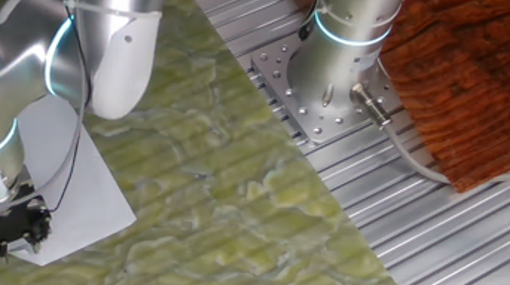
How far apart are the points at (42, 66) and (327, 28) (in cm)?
53.9
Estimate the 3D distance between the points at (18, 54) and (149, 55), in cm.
13.6
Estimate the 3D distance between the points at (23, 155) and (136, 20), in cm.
23.8
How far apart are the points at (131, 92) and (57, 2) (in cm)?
12.7
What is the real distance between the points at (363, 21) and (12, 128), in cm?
56.4
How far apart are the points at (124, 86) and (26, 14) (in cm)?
12.7
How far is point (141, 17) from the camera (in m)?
0.69
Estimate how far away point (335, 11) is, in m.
1.04
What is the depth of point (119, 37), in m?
0.69
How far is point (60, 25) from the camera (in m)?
0.71
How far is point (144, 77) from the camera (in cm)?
74.8
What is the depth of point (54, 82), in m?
0.73
